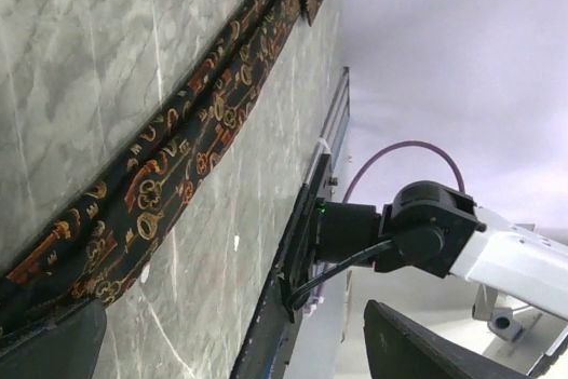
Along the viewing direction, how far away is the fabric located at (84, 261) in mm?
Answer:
137 mm
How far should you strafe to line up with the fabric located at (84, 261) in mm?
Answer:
42 mm to the left
